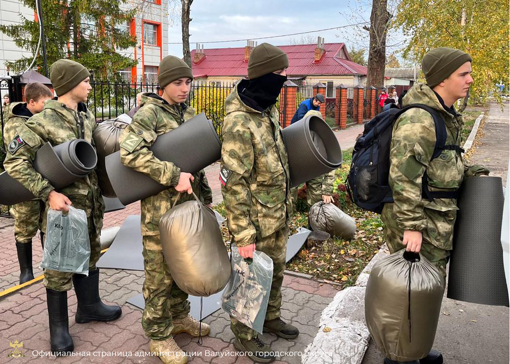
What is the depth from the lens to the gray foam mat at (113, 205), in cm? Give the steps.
Edges: (104, 206), (125, 206)
Actual size across the view ≈ 16.9 cm
Size in the image = 125 − 104 = 21 px
Focal length ≈ 420 px
Depth = focal length × actual size ÷ size in the image = 420 × 16.9 ÷ 21 = 338.0 cm
